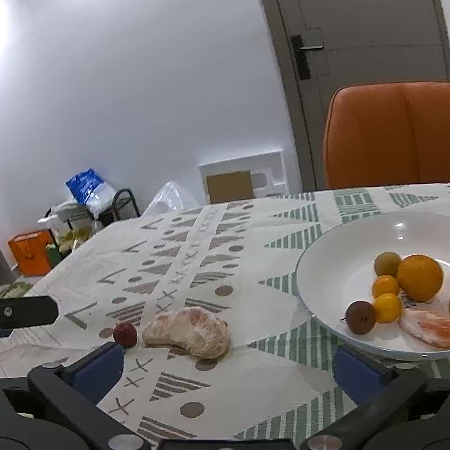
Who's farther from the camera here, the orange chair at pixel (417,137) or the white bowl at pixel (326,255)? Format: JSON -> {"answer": "orange chair"}
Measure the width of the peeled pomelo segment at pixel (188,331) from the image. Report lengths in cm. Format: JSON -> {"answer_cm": 4.4}
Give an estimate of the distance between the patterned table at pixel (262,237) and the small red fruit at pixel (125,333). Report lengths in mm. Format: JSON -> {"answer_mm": 215}
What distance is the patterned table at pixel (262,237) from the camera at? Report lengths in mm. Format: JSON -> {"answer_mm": 436}
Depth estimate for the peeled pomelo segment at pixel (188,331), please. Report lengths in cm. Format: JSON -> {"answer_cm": 29.8}
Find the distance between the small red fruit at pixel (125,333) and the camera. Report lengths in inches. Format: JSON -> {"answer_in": 12.3}
